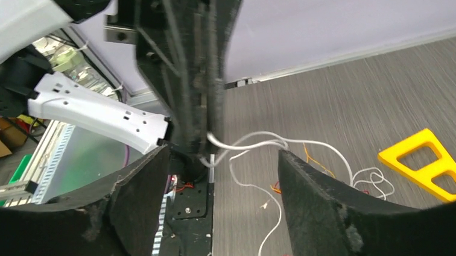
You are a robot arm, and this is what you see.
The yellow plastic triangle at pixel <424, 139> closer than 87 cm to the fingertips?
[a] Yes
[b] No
a
